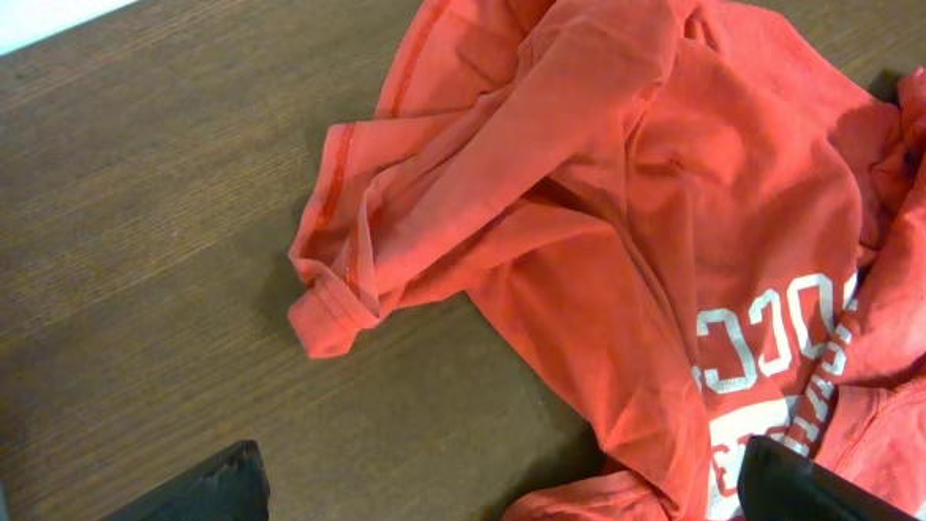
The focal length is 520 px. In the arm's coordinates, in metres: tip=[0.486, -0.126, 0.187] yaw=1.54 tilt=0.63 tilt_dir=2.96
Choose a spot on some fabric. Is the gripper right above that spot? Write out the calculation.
Fabric: pixel (715, 228)
Spot straight below the gripper: (467, 402)
Error right in the image ≈ 0.151 m
Error up in the image ≈ 0.106 m
Image right, in the arm's axes = (cos(yaw), sin(yaw)) = (cos(1.54), sin(1.54)) = (0.031, 1.000)
Image up, in the arm's axes = (-sin(yaw), cos(yaw)) = (-1.000, 0.031)
Move = error right · image right + error up · image up = 0.151 · (0.031, 1.000) + 0.106 · (-1.000, 0.031) = (-0.101, 0.154) m
Goal = tip + move = (0.486, -0.126) + (-0.101, 0.154) = (0.385, 0.028) m
Distance to move = √((-0.101)² + 0.154²) = 0.184 m
Lined up (within 0.02 m)? 0.184 ≥ 0.02, so no
